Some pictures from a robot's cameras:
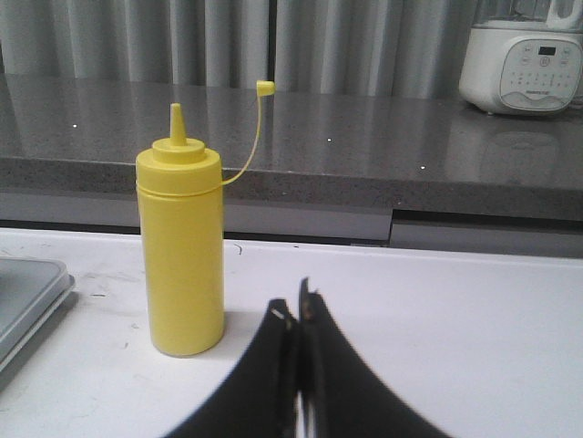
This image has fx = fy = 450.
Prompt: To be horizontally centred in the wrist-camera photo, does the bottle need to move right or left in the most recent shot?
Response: right

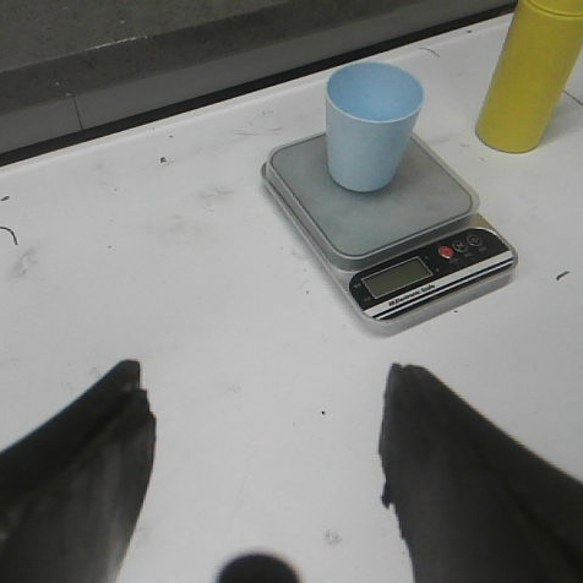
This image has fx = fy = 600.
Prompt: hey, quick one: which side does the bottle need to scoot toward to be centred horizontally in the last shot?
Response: left

